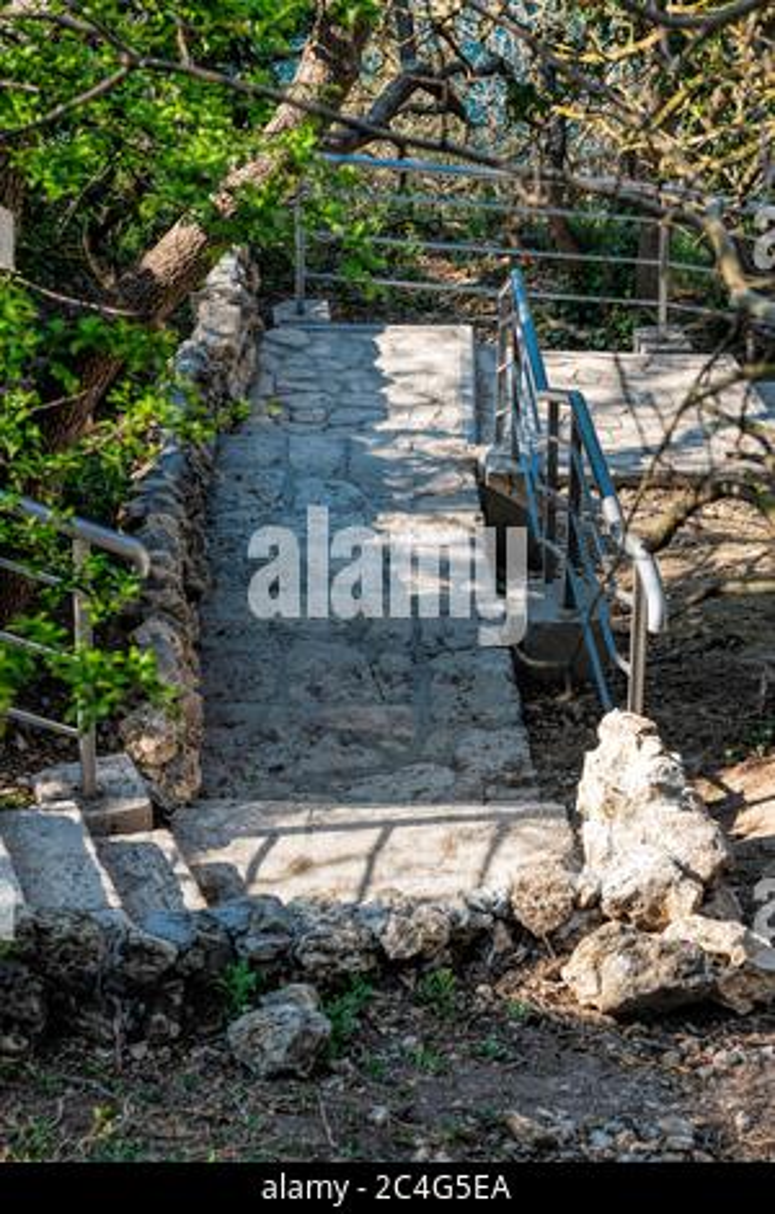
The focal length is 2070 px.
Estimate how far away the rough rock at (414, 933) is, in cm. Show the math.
Edges: (379, 933), (450, 933)
Actual span ~ 18.7 cm
Apparent span = 450 - 379 = 71 px
Depth = focal length * actual span / apparent span = 2070 * 18.7 / 71 = 545.2 cm
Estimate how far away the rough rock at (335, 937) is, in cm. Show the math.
Edges: (294, 943), (375, 943)
Actual span ~ 20.9 cm
Apparent span = 375 - 294 = 81 px
Depth = focal length * actual span / apparent span = 2070 * 20.9 / 81 = 534.1 cm
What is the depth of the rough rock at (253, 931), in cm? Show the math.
Edges: (211, 913), (292, 914)
Actual span ~ 20.8 cm
Apparent span = sqrt((292 - 211)**2 + (914 - 913)**2) = 81 px
Depth = focal length * actual span / apparent span = 2070 * 20.8 / 81 = 531.6 cm
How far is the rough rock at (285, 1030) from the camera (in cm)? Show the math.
Edges: (227, 1031), (331, 1030)
Actual span ~ 24.4 cm
Apparent span = sqrt((331 - 227)**2 + (1031 - 1030)**2) = 104 px
Depth = focal length * actual span / apparent span = 2070 * 24.4 / 104 = 485.7 cm
